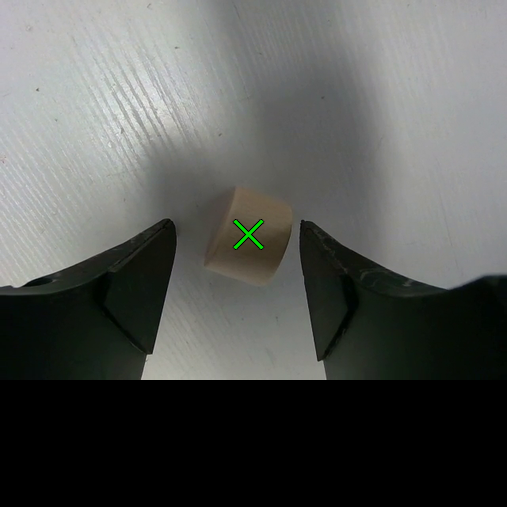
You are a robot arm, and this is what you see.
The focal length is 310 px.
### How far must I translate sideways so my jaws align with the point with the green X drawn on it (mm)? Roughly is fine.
6 right

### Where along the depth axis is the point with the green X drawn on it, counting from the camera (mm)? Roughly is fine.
134

